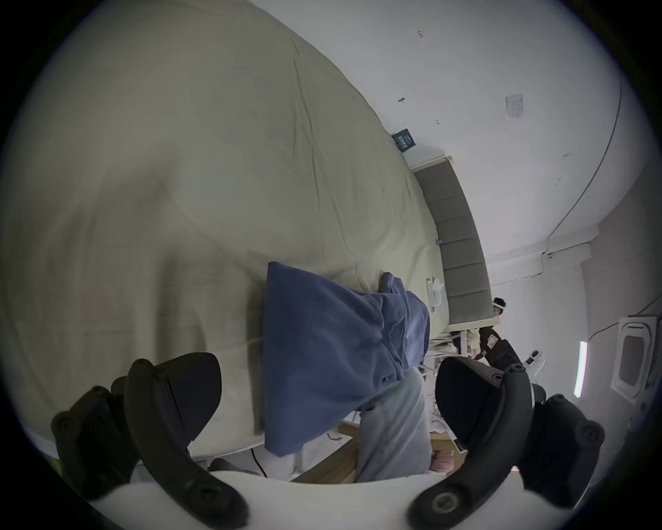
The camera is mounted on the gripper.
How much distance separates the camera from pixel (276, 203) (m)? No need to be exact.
0.17 m
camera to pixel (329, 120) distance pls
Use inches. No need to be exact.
12 in
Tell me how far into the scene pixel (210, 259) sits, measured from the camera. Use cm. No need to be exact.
12 cm
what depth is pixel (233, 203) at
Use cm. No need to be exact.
14 cm
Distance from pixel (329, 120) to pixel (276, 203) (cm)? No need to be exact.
26 cm
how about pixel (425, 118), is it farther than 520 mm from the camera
yes
